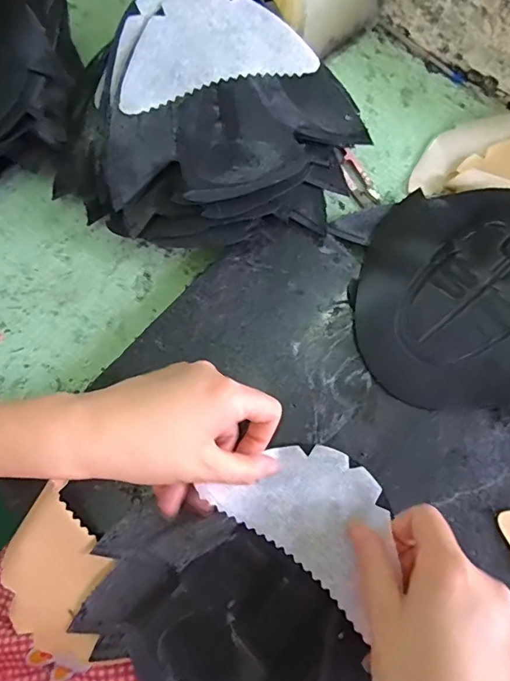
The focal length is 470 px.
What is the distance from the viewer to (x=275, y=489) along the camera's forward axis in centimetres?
30.4

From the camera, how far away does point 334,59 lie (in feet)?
1.480

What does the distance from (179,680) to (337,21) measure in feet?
1.710

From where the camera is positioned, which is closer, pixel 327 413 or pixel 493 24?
pixel 327 413

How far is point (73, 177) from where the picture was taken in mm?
384

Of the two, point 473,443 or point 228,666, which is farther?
point 473,443

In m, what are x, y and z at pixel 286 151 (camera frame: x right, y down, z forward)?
(0.022, -0.132, 0.330)

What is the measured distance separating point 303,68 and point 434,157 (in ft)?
0.458

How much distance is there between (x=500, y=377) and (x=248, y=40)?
30.8 centimetres

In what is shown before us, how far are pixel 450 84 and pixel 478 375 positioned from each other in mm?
288

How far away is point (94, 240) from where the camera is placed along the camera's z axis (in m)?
0.396

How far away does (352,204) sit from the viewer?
15.81 inches

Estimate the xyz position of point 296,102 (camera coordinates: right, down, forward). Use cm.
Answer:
(3.1, -18.0, 35.5)

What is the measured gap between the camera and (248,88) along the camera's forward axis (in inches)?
13.93

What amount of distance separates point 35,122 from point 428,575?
41.8 cm

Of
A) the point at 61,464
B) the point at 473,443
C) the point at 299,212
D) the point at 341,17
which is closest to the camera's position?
the point at 61,464

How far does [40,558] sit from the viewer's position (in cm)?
29.6

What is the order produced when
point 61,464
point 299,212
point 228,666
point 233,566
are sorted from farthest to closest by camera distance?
point 299,212 → point 233,566 → point 228,666 → point 61,464

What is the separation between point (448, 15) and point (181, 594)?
1.660 ft

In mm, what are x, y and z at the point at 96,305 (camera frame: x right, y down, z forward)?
(-128, -28, 378)

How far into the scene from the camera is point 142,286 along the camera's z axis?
381 millimetres

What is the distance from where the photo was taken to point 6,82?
1.173 feet
